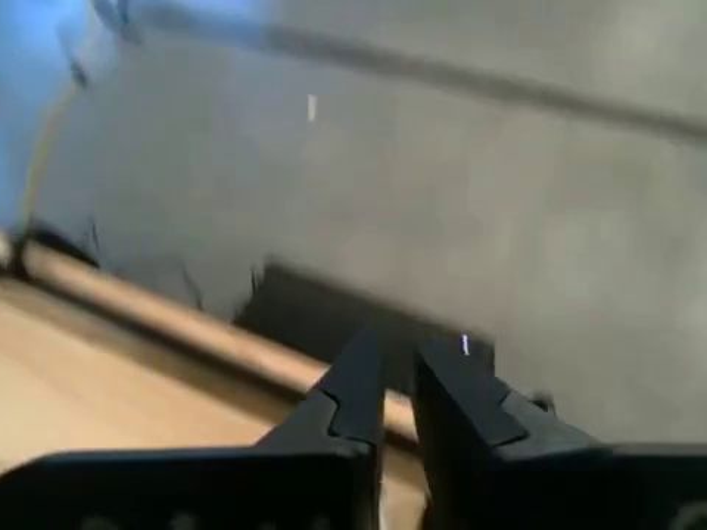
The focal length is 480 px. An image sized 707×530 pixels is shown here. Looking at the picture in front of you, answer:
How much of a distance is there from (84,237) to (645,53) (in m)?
2.09

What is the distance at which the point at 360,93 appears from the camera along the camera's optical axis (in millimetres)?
1769

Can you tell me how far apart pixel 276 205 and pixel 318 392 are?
5.129 ft

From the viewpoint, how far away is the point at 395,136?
166.3 cm

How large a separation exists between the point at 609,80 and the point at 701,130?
1.133ft

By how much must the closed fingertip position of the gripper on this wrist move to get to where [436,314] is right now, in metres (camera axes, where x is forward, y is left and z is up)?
(1.261, -0.227, -0.123)

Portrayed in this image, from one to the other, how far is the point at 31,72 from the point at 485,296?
2.09m

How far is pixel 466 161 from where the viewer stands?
158.2 centimetres

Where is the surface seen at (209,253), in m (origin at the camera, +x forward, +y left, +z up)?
(1.552, 0.463, 0.036)

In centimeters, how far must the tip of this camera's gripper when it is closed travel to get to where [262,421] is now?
23.9

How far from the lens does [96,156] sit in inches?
70.56

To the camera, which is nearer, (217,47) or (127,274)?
(127,274)

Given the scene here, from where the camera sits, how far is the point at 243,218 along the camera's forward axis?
159.6 cm

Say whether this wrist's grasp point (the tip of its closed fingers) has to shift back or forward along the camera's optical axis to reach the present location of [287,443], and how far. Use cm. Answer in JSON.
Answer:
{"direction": "back", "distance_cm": 5.1}

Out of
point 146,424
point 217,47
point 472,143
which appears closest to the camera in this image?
point 146,424

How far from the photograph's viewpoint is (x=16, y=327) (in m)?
0.37

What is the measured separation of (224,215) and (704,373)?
1.47 m

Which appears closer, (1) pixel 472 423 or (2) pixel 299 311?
(1) pixel 472 423

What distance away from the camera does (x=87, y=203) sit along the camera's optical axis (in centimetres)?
170.0

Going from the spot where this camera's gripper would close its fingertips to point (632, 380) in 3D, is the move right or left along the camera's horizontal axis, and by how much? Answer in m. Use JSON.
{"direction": "right", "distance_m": 0.720}

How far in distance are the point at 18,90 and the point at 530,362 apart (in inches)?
88.59

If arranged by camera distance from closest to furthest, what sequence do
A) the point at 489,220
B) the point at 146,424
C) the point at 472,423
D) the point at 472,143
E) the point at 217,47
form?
the point at 472,423 → the point at 146,424 → the point at 489,220 → the point at 472,143 → the point at 217,47

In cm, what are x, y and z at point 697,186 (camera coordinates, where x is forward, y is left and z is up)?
(144.4, -106.5, 24.4)

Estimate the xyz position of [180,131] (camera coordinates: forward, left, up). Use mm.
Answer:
(1799, 649, 501)

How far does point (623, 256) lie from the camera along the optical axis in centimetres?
137.5

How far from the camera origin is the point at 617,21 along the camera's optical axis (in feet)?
5.82

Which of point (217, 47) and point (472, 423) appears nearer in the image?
point (472, 423)
